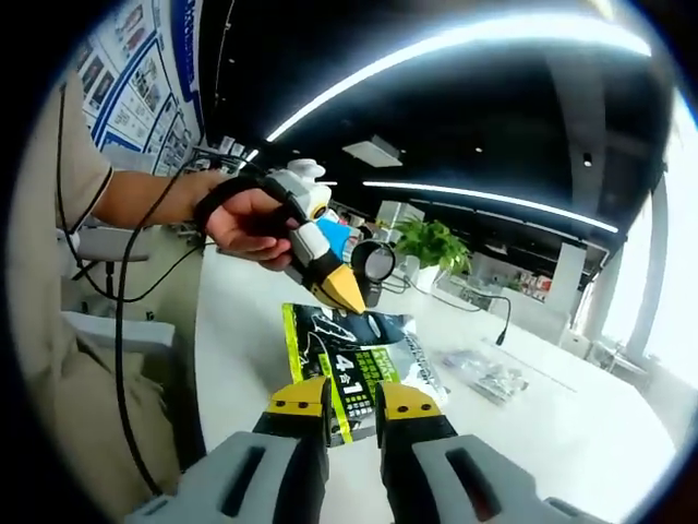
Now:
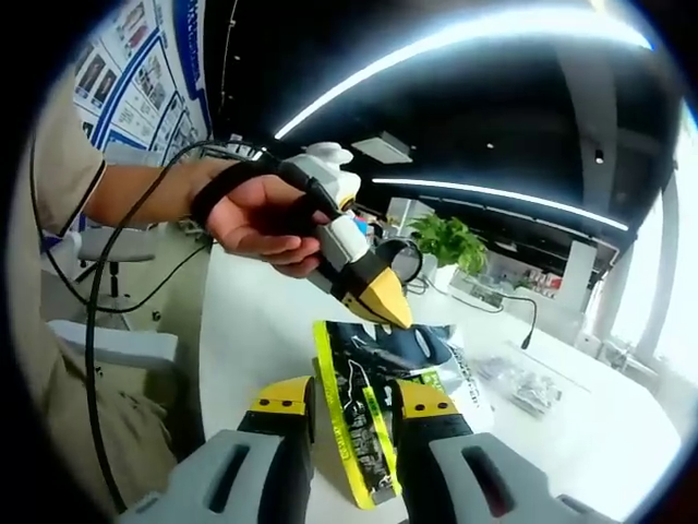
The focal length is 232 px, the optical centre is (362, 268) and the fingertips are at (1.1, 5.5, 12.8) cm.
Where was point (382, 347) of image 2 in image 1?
[337, 326]
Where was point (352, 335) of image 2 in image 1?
[312, 315]
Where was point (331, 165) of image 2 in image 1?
[306, 179]
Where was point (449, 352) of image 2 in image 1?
[401, 335]
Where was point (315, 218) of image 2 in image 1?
[288, 224]
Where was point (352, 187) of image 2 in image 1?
[323, 197]
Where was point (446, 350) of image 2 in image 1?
[398, 334]
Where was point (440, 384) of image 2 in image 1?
[389, 361]
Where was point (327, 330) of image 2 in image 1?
[293, 310]
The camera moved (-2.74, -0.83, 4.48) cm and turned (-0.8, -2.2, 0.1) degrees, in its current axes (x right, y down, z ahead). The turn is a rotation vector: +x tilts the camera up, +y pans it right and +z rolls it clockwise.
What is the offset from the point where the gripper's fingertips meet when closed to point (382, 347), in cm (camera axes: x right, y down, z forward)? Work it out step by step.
Same point in image 1: (337, 326)
Lens distortion: small
With the camera's turn undone = (337, 326) rotated by (0.8, 2.2, -0.1) degrees = (346, 322)
Disparity in x = 346 − 382 = -36 px
Pixels from centre = 346 − 362 = -16 px
Depth = (focal length × move right − pixels from centre × move ahead) / disparity = (232 × (-2.74) − (-16) × 4.48) / (-36) = (-635.68 − (-71.68)) / (-36) = -564 / (-36) = 15.7 cm
Right of the camera ≈ 1.4 cm
Down from the camera ≈ 5.5 cm
Offset = (right, down, depth) − fingertips = (1.4, 5.5, 15.7) − (1.1, 5.5, 12.8) = (0.3, 0.0, 2.9) cm
Between the fingers? no
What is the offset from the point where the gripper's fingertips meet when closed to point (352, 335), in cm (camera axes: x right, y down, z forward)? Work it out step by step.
Same point in image 1: (312, 315)
Lens distortion: small
With the camera's turn undone = (312, 315) rotated by (0.8, 2.2, -0.1) degrees = (321, 311)
Disparity in x = 321 − 352 = -31 px
Pixels from centre = 321 − 362 = -41 px
Depth = (focal length × move right − pixels from centre × move ahead) / disparity = (232 × (-2.74) − (-41) × 4.48) / (-31) = (-635.68 − (-183.68)) / (-31) = -452 / (-31) = 14.6 cm
Right of the camera = (x − centre x) × depth / focal length = (352 − 362) × 14.6 / 232 = -0.6 cm
Down from the camera = (y − centre y) × depth / focal length = (335 − 268) × 14.6 / 232 = 4.2 cm
Offset = (right, down, depth) − fingertips = (-0.6, 4.2, 14.6) − (1.1, 5.5, 12.8) = (-1.7, -1.3, 1.8) cm
Between the fingers? no
